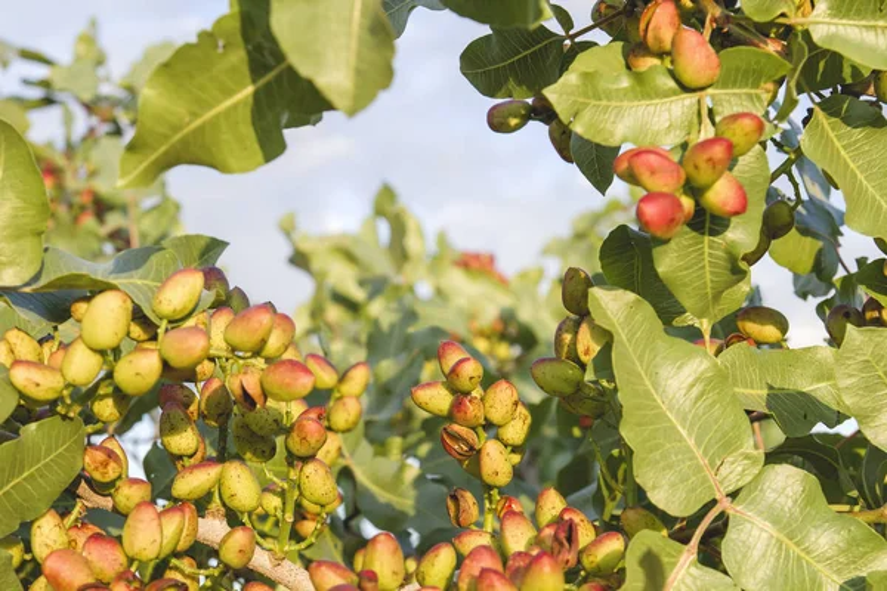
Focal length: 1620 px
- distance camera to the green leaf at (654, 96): 27 inches
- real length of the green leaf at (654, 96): 4 inches
